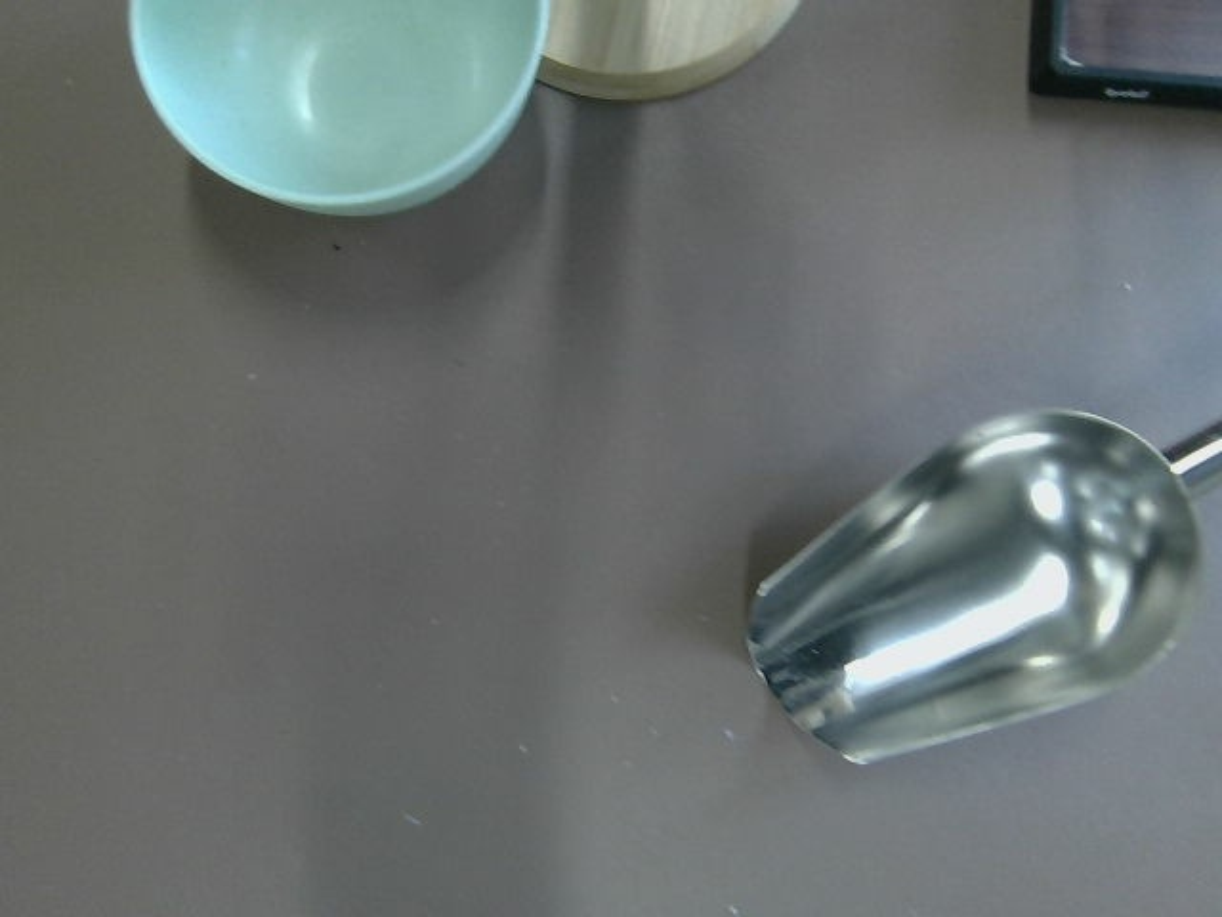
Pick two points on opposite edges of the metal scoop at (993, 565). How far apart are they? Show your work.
Real size: about 9.6 cm
Edges: (956, 439), (1037, 712)
Size in the image = sqrt((1037 - 956)^2 + (712 - 439)^2) = 285 px
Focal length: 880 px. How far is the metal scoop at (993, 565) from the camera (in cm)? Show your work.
Distance = focal length * real size / size in the image = 880 * 9.6 / 285 = 29.6 cm
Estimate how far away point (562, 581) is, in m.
0.326
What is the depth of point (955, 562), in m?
0.302
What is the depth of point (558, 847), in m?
0.319
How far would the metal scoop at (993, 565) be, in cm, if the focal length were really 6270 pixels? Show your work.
Distance = focal length * real size / size in the image = 6270 * 9.6 / 285 = 211.2 cm
